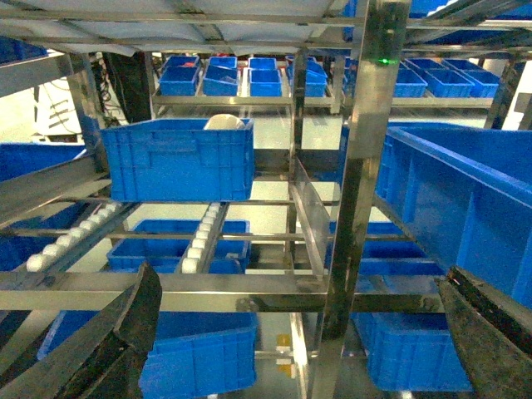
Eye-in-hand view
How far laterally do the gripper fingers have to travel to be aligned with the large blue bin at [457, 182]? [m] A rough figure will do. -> 0.24 metres to the right
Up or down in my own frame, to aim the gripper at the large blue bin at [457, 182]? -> down
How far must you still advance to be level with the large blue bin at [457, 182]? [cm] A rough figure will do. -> 33 centimetres
